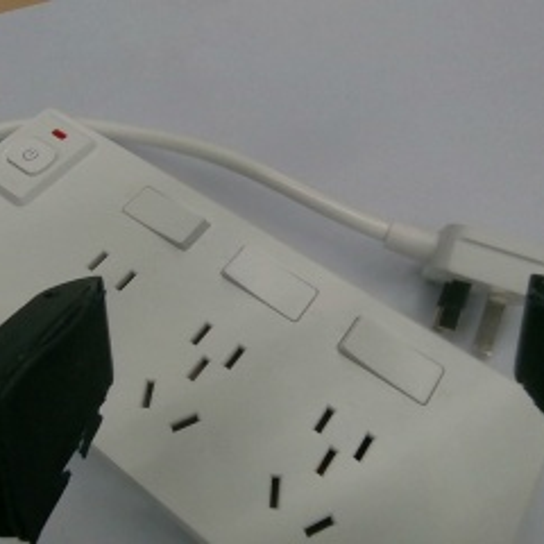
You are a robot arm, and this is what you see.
Q1. How far is the power button @ (32, 155) from where the picture was taken?
A) 18.2 cm
B) 37.6 cm
A1. A)

Q2. the switch @ (368, 345) how wide
A2. 1.3 cm

Q3. the depth at the white plastic power strip?
A) 13.6 cm
B) 9.5 cm
A3. A)

Q4. Checking: how far is the white plastic power strip @ (309, 425) from the power button @ (32, 155)?
A) 13.8 cm
B) 7.2 cm
C) 3.8 cm
A4. A)

